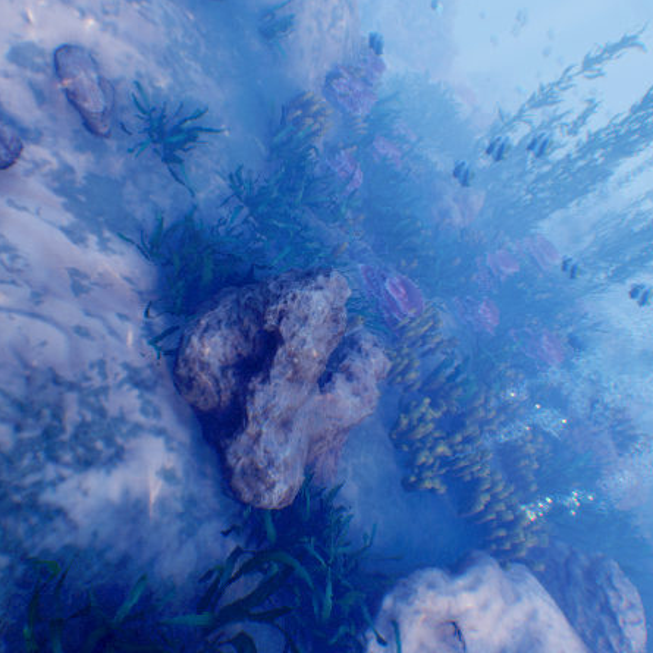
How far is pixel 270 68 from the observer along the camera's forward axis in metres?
10.1

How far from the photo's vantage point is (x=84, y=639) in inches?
141

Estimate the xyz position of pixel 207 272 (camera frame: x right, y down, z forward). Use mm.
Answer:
(-1615, -748, 6234)

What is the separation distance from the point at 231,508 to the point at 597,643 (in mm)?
6568

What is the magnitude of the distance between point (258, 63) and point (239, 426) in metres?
8.33

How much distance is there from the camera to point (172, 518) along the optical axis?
4.75m

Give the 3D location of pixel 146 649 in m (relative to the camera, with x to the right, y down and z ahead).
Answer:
(-1.36, 2.40, 3.58)

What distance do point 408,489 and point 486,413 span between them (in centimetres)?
320

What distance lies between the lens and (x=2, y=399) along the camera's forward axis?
12.6 ft

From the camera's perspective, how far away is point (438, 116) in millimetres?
18962

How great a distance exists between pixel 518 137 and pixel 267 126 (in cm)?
3300

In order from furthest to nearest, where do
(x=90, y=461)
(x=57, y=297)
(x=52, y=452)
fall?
(x=57, y=297) > (x=90, y=461) > (x=52, y=452)

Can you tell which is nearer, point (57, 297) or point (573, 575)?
point (57, 297)

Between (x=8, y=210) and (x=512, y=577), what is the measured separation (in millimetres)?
8853

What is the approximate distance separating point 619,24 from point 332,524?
241 ft

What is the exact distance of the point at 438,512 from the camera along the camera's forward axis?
27.0ft

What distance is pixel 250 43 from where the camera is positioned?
969 centimetres

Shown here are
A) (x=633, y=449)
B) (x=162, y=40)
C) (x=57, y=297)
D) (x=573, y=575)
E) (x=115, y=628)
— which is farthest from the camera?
(x=633, y=449)

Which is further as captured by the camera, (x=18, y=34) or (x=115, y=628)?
(x=18, y=34)

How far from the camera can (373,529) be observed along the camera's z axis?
6847 mm

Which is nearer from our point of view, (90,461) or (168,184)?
(90,461)

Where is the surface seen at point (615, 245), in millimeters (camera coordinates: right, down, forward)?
(9108, -2606, 15244)

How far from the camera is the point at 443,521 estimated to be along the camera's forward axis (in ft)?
27.0
